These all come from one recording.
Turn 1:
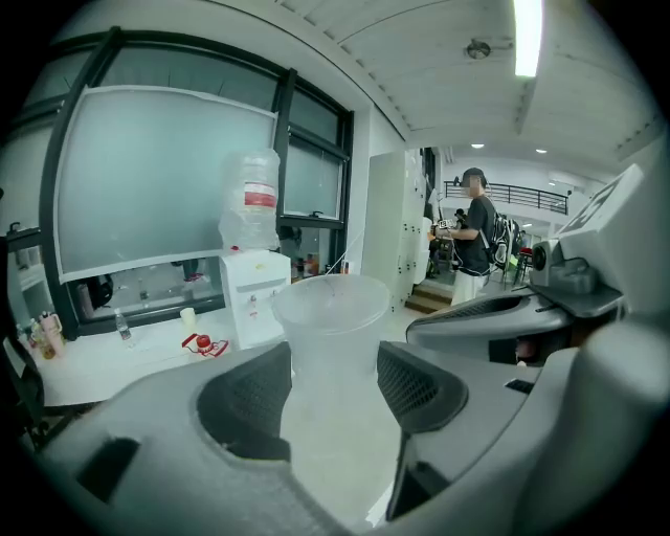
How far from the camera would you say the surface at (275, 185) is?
~68.5cm.
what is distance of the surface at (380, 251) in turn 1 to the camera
~158.9cm.
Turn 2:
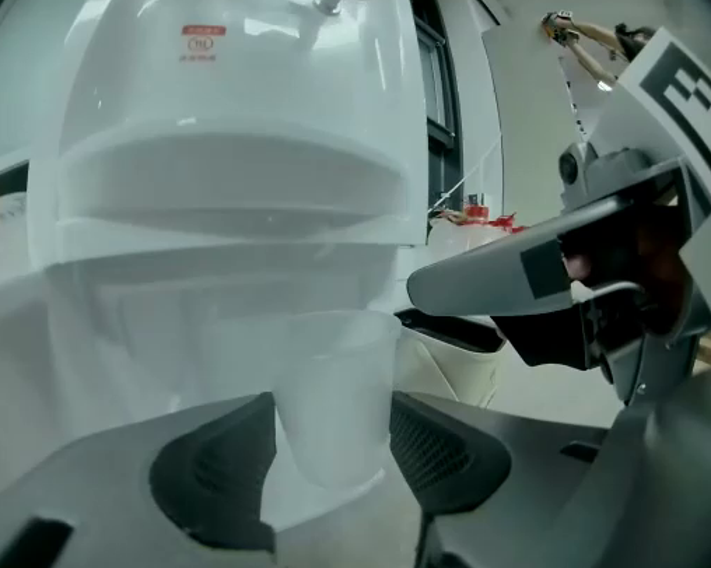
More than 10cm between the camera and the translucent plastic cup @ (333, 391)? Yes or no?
No.
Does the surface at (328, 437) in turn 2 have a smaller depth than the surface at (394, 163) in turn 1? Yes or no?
Yes.
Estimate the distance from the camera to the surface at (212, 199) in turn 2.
~8.9cm.
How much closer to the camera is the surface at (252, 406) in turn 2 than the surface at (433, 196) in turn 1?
251.4cm.
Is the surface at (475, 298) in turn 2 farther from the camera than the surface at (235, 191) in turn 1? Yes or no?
No.
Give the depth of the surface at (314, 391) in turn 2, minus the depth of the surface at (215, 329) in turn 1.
-69.8cm.
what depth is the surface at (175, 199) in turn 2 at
~7.8cm.
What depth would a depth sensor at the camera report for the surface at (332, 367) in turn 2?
~6.6cm.
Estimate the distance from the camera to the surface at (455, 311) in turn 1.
~9.6cm.
